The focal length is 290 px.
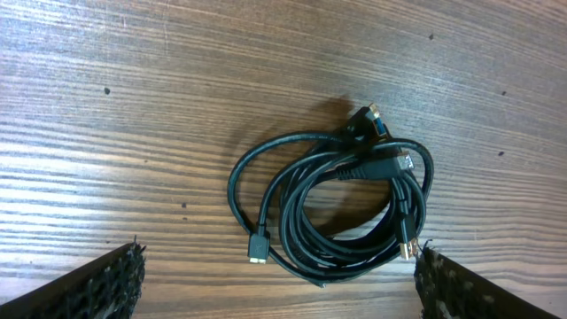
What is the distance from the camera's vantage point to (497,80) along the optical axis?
216 mm

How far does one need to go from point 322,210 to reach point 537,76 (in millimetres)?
199

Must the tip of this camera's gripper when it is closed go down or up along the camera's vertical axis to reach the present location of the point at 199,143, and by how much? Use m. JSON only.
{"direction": "up", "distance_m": 0.044}

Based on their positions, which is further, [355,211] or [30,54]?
[355,211]

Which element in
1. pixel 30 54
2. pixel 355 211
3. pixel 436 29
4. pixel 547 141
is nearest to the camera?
pixel 30 54

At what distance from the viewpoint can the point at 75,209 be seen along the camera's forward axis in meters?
0.181

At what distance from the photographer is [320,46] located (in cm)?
17.7

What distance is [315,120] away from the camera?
0.195 m

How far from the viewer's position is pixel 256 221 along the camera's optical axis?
0.216 metres

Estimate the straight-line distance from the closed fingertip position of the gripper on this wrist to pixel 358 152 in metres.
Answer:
0.092

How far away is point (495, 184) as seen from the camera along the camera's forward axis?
259mm

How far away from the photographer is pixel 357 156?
0.169 meters

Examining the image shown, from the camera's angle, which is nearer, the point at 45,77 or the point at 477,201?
the point at 45,77

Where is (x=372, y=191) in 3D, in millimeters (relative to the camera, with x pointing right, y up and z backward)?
(71, -25, -229)

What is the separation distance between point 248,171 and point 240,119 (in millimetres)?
37

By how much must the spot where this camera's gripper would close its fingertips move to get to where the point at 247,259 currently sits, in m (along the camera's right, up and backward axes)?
(-0.028, -0.044, -0.132)

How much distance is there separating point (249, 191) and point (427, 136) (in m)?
0.143

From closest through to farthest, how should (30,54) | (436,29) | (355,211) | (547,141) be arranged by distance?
(30,54) < (436,29) < (355,211) < (547,141)

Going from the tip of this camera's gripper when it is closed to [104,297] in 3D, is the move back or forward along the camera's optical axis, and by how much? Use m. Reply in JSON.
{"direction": "back", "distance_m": 0.019}

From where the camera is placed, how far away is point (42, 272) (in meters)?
0.193

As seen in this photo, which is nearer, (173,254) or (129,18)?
(129,18)

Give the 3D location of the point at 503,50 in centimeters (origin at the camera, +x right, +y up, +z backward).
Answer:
(16.1, 8.0, -20.8)

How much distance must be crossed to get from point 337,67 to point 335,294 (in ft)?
0.663

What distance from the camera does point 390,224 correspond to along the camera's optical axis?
0.212m

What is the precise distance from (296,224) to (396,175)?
0.239 ft

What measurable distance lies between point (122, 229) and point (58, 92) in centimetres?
9.3

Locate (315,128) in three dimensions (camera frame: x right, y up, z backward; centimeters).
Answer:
(2.2, 2.2, -19.7)
